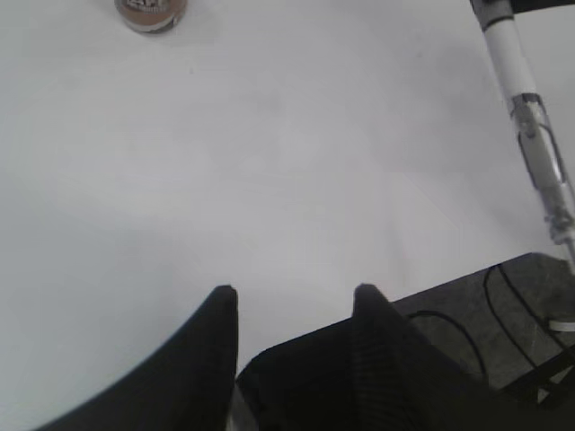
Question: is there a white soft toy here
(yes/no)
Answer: no

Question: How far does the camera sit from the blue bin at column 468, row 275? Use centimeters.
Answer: blue bin not found

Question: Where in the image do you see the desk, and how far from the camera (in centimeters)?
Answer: column 269, row 162, 40.7 cm

